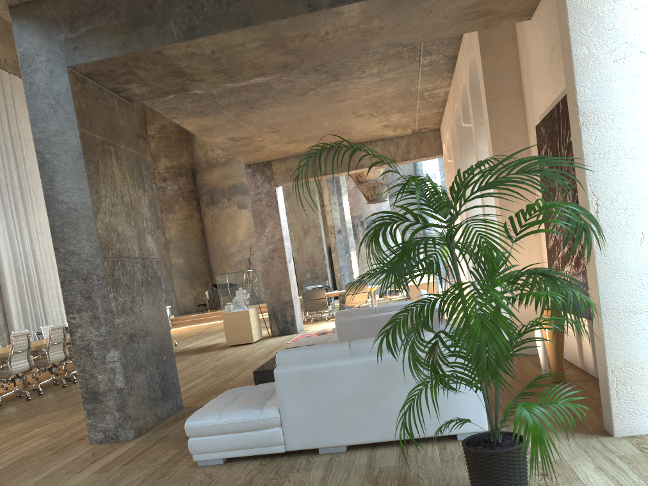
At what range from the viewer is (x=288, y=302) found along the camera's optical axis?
12.5 meters

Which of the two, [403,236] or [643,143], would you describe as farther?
[643,143]

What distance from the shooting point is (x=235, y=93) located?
8099mm

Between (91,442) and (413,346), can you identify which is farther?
(91,442)

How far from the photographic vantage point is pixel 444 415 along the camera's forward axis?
3537mm

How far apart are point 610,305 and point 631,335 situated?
0.69ft

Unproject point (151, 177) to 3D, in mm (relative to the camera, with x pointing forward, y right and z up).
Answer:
(27092, -8104, 3014)

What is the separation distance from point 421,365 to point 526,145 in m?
4.08

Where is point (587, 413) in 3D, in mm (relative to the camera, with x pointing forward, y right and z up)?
(3715, 1797, -1154)

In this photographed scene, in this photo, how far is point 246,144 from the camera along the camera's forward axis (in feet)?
36.0

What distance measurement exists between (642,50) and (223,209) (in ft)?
80.4

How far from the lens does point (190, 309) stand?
27400mm

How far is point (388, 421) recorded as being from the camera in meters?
3.59

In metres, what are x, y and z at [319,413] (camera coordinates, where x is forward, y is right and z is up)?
(3.66, -0.03, -1.14)

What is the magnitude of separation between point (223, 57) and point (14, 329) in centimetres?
1353

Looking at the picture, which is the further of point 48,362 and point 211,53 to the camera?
point 48,362

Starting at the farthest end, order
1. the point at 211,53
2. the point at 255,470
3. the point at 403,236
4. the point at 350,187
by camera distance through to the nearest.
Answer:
the point at 350,187, the point at 211,53, the point at 255,470, the point at 403,236

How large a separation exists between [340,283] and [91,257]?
45.3ft

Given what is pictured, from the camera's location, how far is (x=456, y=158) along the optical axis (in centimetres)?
1024

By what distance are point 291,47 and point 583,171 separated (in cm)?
303

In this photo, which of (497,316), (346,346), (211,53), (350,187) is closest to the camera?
(497,316)

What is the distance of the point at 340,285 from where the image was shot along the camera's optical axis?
1847 cm

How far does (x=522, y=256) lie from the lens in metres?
6.11
